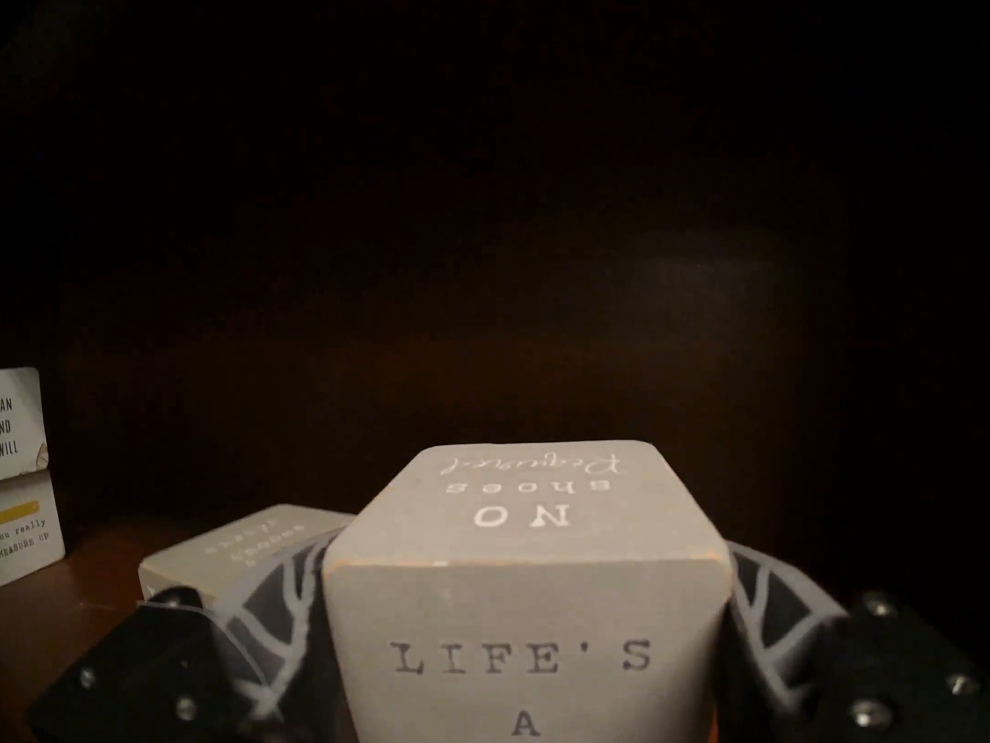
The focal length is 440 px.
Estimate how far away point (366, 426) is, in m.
0.374
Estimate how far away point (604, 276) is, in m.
0.312
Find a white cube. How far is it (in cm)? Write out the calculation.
Location: (526, 598)
Edges: (334, 640), (718, 630)
Apparent span = √((718 - 334)² + (640 - 630)²) = 384 px
Physical span ≈ 7.2 cm
Depth = focal length × physical span / apparent span = 440 × 7.2 / 384 = 8.2 cm
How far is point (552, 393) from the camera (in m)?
0.333
